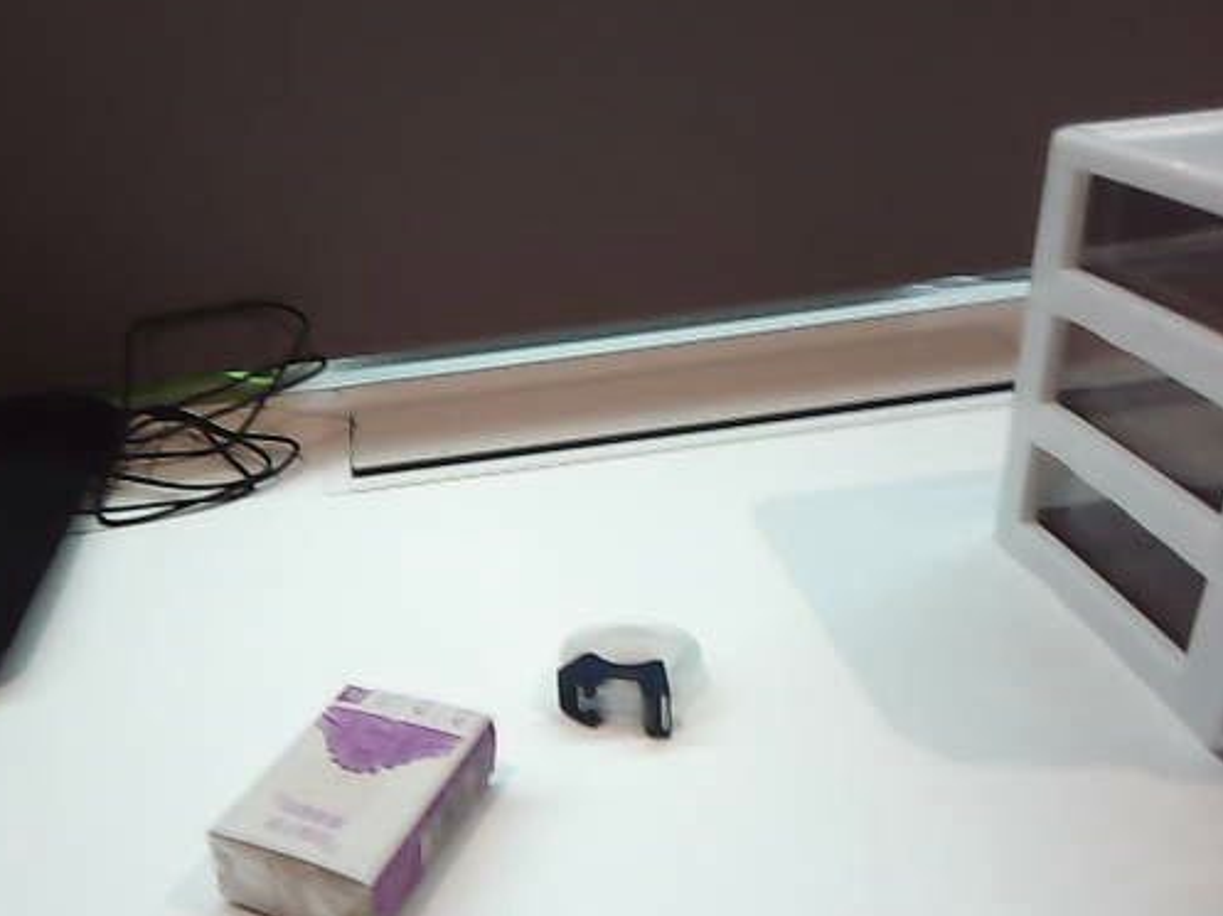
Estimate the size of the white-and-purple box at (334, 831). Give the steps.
Actual size ≈ 7.7 cm
Opposite edges: (271, 915), (431, 703)
Size in pixels = √((431 - 271)² + (915 - 703)²) = 266 px
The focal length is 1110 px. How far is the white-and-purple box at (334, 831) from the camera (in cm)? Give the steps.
Depth = focal length · actual size / size in pixels = 1110 · 7.7 / 266 = 32.1 cm
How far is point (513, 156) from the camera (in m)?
0.629
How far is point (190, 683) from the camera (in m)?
0.420
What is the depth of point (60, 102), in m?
0.597
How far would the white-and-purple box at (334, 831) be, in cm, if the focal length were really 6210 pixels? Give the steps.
Depth = focal length · actual size / size in pixels = 6210 · 7.7 / 266 = 179.8 cm
